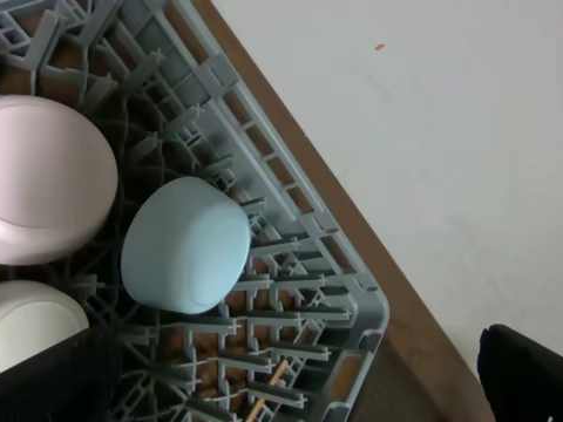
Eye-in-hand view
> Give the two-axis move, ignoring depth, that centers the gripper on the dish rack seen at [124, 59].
left by 17.4 centimeters / up by 4.2 centimeters
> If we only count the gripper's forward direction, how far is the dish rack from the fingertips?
34.3 centimeters
